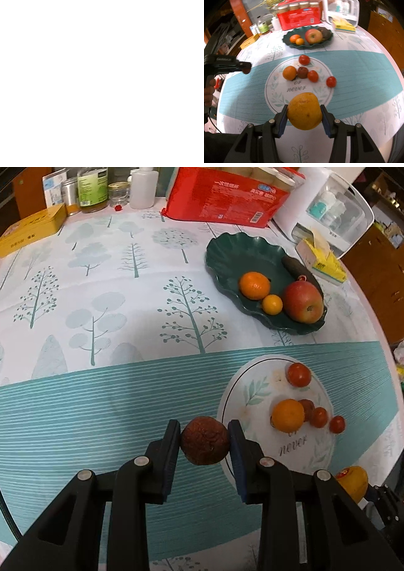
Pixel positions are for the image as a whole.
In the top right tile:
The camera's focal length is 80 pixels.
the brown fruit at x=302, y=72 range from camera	19.6 cm
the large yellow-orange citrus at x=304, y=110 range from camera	9.0 cm
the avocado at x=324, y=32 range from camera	26.5 cm
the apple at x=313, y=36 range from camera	23.7 cm
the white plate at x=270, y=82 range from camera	22.7 cm
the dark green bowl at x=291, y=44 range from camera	26.5 cm
